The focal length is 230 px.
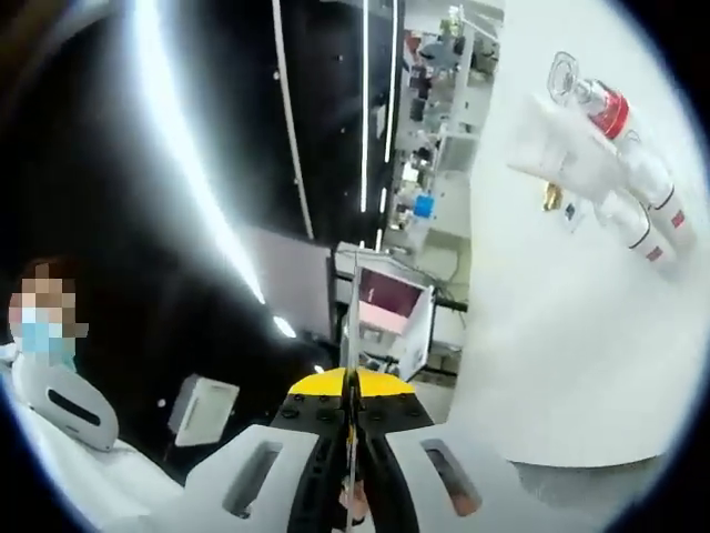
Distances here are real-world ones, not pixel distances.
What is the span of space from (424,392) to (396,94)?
514.2cm

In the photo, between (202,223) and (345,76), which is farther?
(345,76)

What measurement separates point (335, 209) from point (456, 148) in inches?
117.52

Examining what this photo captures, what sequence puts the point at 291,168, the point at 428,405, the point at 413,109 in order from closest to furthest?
1. the point at 428,405
2. the point at 291,168
3. the point at 413,109

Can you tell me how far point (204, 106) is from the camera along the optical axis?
1.485 m

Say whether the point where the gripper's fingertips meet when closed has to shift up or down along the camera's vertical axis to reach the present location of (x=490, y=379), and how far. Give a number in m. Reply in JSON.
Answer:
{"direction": "down", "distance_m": 0.167}

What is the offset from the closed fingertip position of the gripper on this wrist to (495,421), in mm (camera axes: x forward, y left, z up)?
(154, -235, -209)

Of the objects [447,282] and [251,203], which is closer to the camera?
[251,203]

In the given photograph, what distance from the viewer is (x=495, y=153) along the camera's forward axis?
64.3 centimetres

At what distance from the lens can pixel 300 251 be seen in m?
0.662

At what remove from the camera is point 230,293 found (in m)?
2.511

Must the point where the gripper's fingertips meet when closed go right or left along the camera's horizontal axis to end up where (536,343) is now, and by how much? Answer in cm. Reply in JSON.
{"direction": "right", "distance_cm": 27.0}

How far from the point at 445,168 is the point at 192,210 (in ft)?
7.764

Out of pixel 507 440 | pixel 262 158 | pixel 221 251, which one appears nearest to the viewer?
pixel 507 440

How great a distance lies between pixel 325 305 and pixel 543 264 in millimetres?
695

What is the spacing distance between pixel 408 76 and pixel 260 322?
508.2 centimetres

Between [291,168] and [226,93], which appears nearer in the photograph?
[226,93]

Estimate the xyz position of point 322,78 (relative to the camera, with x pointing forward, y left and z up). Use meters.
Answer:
(2.688, 0.443, 2.849)

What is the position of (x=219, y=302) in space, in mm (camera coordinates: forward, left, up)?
(2377, 1521, -408)

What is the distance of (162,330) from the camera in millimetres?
1693

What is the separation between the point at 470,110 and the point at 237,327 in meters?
3.624

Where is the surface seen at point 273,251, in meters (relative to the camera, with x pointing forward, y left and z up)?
(0.720, 0.249, 0.049)

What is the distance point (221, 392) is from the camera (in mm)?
2132

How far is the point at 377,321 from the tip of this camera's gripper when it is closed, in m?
0.828

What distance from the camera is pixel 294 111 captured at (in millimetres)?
2545

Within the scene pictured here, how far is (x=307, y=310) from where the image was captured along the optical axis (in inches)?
36.56

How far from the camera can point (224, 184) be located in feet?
6.962
